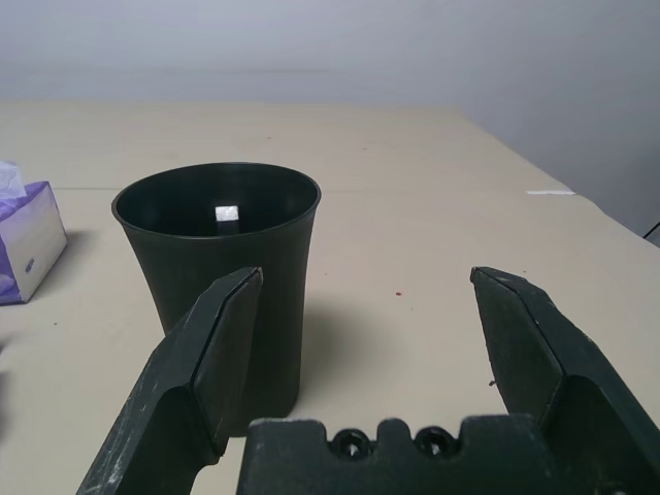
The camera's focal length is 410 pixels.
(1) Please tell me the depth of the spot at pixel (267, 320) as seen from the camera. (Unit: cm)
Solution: The depth is 17.7cm.
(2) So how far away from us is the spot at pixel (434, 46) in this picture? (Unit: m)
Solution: The camera is 1.188m from the spot at pixel (434, 46).
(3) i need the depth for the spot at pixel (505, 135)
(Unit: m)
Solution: Approximately 1.429m.
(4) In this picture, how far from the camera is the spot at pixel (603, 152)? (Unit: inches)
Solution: I'd say 61.3in.
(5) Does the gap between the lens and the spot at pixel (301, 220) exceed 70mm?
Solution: Yep
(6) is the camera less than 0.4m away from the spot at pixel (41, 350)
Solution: Yep
